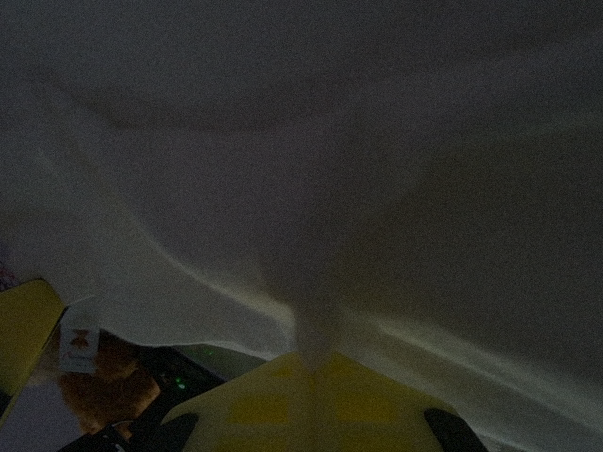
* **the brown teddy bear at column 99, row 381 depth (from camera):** 35.1 cm
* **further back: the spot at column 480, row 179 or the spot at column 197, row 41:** The spot at column 197, row 41
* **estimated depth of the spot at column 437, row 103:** 6.9 cm
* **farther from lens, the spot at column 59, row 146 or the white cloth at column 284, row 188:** The spot at column 59, row 146
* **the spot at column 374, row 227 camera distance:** 9.0 cm
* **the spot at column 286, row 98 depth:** 9.0 cm
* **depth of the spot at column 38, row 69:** 13.1 cm
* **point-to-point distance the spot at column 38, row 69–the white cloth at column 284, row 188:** 10.9 cm
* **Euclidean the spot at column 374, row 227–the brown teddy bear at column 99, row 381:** 37.0 cm
